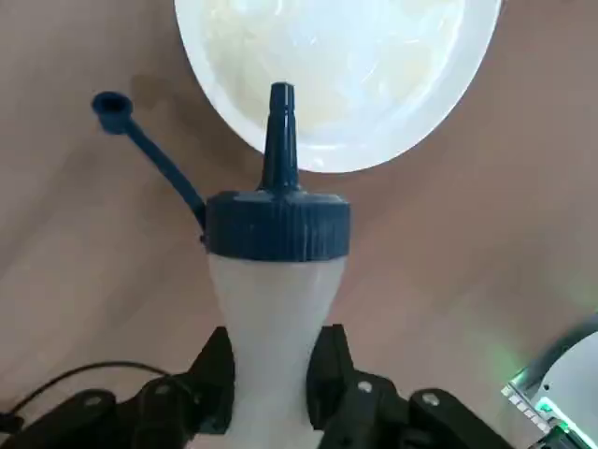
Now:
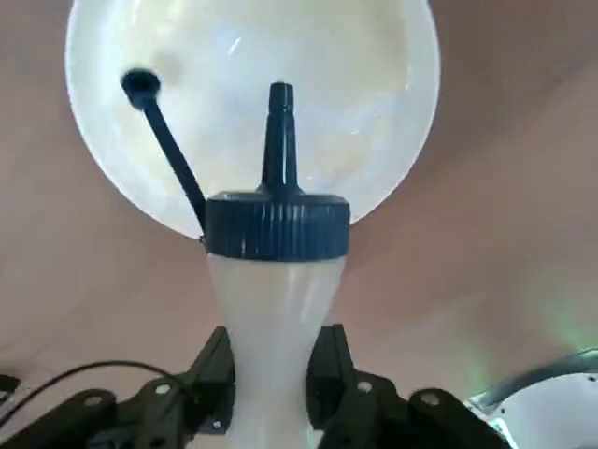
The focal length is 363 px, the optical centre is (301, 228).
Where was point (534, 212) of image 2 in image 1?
[564, 136]
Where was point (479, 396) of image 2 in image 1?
[516, 379]
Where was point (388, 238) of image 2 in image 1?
[442, 171]
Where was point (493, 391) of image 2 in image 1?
[531, 370]
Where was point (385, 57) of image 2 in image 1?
out of view
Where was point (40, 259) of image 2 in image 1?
[84, 219]
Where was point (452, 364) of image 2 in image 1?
[496, 334]
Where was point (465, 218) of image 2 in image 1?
[508, 144]
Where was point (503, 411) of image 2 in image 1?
[546, 387]
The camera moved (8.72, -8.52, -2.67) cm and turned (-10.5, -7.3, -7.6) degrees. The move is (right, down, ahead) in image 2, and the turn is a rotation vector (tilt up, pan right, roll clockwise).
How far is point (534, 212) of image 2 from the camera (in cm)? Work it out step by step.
Match in image 1: (564, 136)
Lens distortion: small
With the camera's turn undone = (564, 136) rotated by (10.5, 7.3, 7.6) degrees = (679, 92)
Shift in x = 679 - 534 = 145 px
Pixels from centre = 679 - 301 = 378 px
Depth = (focal length · move right - pixels from centre · move ahead) / shift = (363 · 8.72 - 378 · (-2.67)) / 145 = (3165.36 - (-1009.26)) / 145 = 4174.62 / 145 = 28.8 cm
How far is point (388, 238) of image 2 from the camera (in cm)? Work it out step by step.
Match in image 1: (442, 171)
Lens distortion: small
With the camera's turn undone = (442, 171) rotated by (10.5, 7.3, 7.6) degrees = (518, 119)
Shift in x = 518 - 388 = 130 px
Pixels from centre = 518 - 301 = 217 px
Depth = (focal length · move right - pixels from centre · move ahead) / shift = (363 · 8.72 - 217 · (-2.67)) / 130 = (3165.36 - (-579.39)) / 130 = 3744.75 / 130 = 28.8 cm
